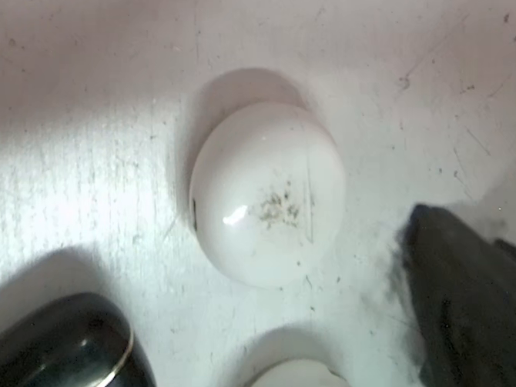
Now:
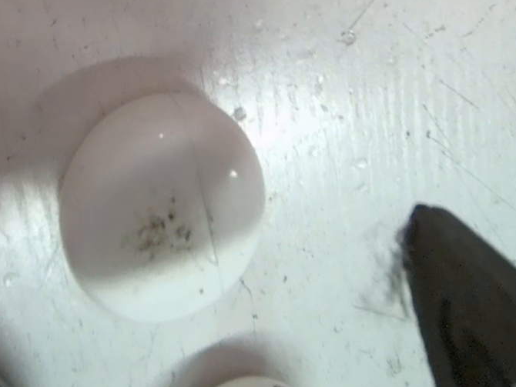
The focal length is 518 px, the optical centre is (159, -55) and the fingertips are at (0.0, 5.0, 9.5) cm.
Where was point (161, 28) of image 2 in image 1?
[273, 50]
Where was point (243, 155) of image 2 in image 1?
[334, 160]
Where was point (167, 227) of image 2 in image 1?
[282, 204]
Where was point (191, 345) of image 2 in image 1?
[261, 325]
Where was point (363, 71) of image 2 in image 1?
[412, 112]
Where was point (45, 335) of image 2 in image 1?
[154, 295]
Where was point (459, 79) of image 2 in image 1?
[481, 132]
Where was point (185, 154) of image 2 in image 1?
[299, 148]
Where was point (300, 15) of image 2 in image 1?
[372, 58]
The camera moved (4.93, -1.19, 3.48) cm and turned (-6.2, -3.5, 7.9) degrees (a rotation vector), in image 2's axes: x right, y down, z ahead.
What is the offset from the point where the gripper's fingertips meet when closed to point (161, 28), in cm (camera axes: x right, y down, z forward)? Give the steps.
Same point in image 1: (273, 50)
Lens distortion: small
Corrected for the turn = (273, 50) rotated by (6.2, 3.5, -7.9) degrees = (314, -25)
Disparity in x = 314 − 161 = 153 px
Pixels from centre = 314 − 159 = 155 px
Depth = (focal length × move right − pixels from centre × move ahead) / disparity = (518 × 4.93 − 155 × 3.48) / 153 = (2553.74 − 539.4) / 153 = 2014.34 / 153 = 13.2 cm
Right of the camera ≈ 0.0 cm
Down from the camera ≈ 1.9 cm
Offset = (right, down, depth) − fingertips = (0.0, 1.9, 13.2) − (0.0, 5.0, 9.5) = (0.0, -3.1, 3.7) cm
Between the fingers? no
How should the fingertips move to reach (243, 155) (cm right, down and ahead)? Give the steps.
Same point in image 1: (334, 160)
Lens distortion: small
Corrected for the turn = (334, 160) rotated by (6.2, 3.5, -7.9) degrees = (387, 74)
Disparity in x = 387 − 243 = 144 px
Pixels from centre = 387 − 159 = 228 px
Depth = (focal length × move right − pixels from centre × move ahead) / disparity = (518 × 4.93 − 228 × 3.48) / 144 = (2553.74 − 793.44) / 144 = 1760.3 / 144 = 12.2 cm
Right of the camera ≈ 2.0 cm
Down from the camera ≈ 4.6 cm
Offset = (right, down, depth) − fingertips = (2.0, 4.6, 12.2) − (0.0, 5.0, 9.5) = (2.0, -0.4, 2.7) cm
Between the fingers? no
